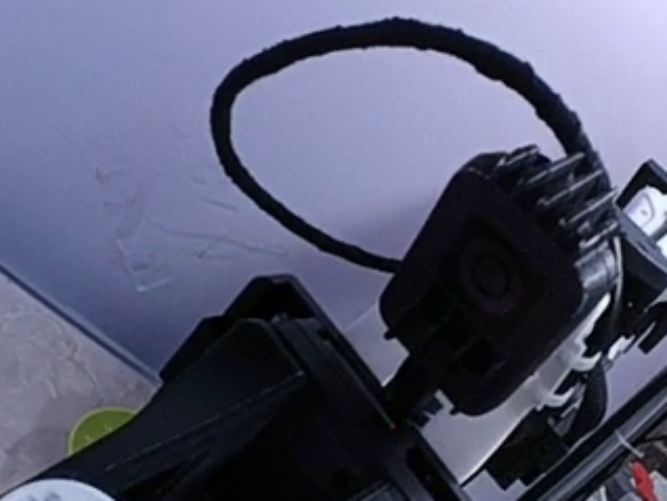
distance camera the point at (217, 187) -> Roughly 26.5 inches.
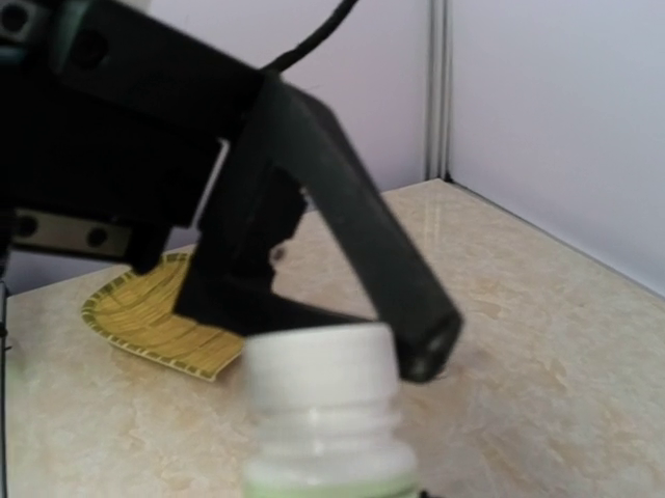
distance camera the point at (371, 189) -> Roughly 4.2 inches.
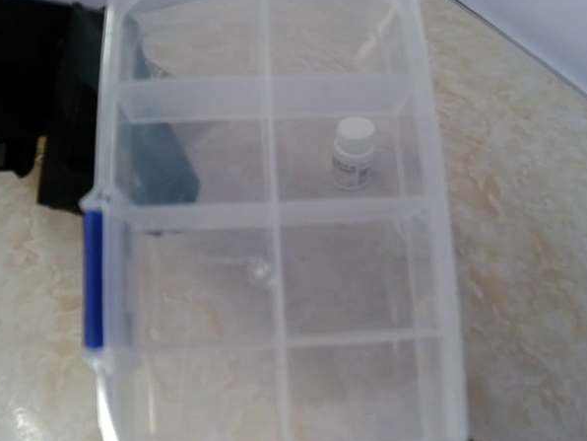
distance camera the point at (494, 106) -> Roughly 19.7 inches.
